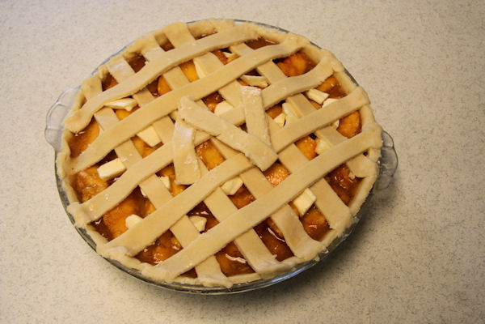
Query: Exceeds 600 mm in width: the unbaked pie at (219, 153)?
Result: Nope.
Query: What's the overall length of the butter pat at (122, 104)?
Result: 26 mm.
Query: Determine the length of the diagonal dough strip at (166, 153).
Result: 208 mm.
